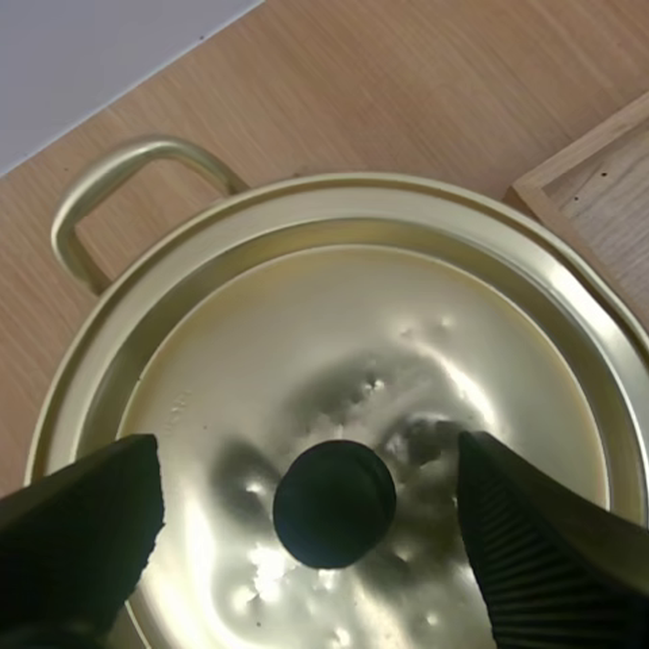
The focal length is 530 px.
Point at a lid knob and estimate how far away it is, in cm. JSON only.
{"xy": [334, 505], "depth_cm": 10.9}
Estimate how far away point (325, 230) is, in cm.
14.6
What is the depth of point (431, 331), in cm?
14.1
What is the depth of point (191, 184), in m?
0.234
